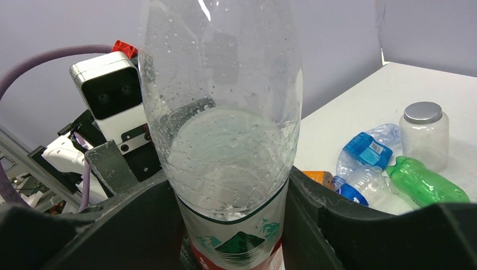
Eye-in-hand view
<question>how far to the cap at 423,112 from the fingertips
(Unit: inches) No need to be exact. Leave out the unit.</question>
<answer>17</answer>
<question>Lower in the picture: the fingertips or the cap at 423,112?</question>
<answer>the fingertips</answer>
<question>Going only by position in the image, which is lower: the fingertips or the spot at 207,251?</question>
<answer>the spot at 207,251</answer>
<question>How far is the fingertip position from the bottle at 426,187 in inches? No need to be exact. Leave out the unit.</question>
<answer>16</answer>
